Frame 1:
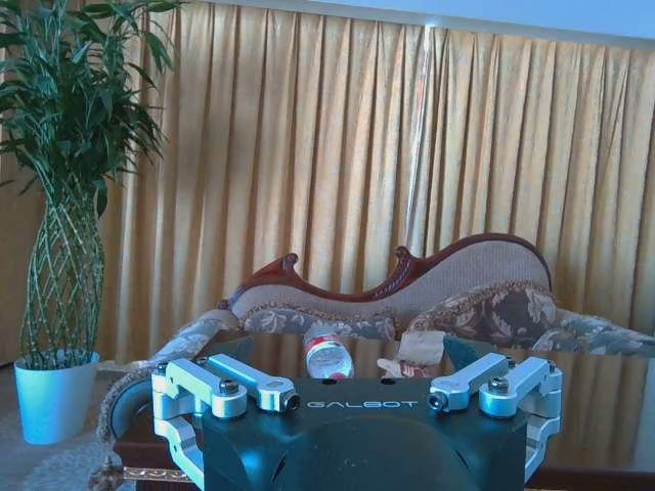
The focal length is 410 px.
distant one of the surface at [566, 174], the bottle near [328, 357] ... surface at [566, 174]
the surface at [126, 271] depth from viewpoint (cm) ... 247
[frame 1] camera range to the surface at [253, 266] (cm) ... 257
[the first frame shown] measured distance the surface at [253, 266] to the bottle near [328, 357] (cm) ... 201
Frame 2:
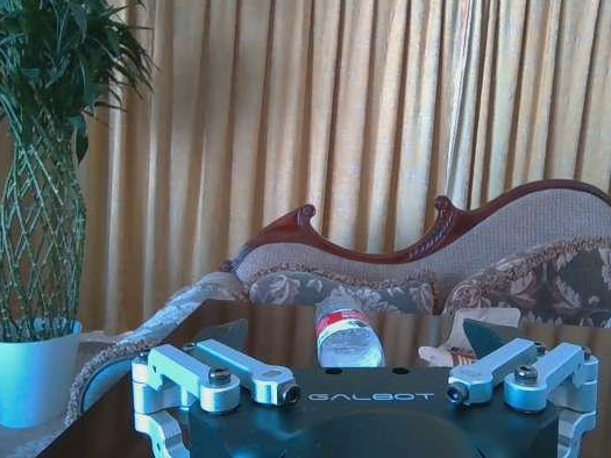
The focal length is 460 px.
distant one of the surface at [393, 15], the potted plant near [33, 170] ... surface at [393, 15]
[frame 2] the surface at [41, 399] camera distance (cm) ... 179
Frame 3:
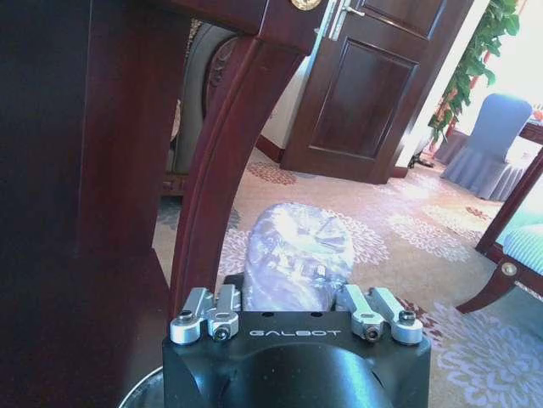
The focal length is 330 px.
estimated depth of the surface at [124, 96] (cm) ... 67
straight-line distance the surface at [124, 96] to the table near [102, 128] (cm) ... 8
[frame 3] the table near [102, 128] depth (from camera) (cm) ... 68
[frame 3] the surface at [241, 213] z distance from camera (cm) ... 140
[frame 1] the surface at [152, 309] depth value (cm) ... 250
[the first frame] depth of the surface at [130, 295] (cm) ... 249
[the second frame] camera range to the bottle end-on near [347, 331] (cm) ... 49
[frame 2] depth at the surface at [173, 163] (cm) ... 245
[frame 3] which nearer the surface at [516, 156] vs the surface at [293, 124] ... surface at [293, 124]
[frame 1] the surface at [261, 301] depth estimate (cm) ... 190
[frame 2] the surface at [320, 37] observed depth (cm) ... 234
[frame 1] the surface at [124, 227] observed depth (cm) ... 247
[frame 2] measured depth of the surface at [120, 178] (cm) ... 245
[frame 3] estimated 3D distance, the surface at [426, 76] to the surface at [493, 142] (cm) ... 134
